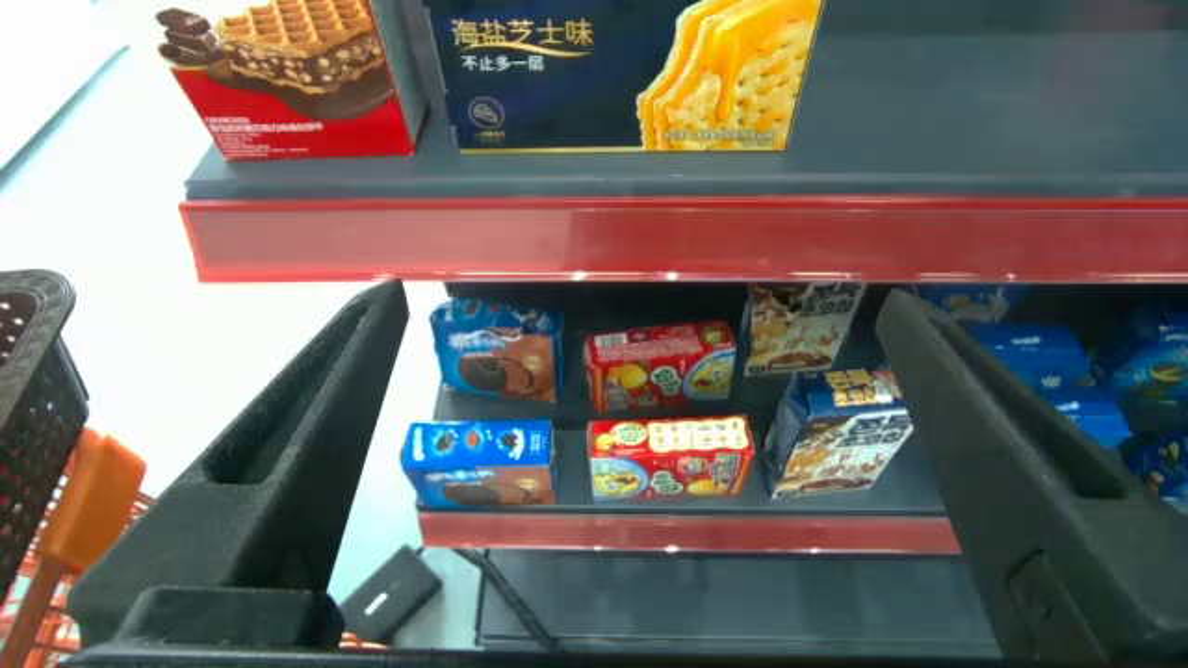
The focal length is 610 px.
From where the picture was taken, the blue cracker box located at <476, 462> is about 0.574 meters away.
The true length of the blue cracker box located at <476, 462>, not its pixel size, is 0.139 meters.
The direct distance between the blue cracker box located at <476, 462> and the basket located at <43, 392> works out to 0.328 meters.
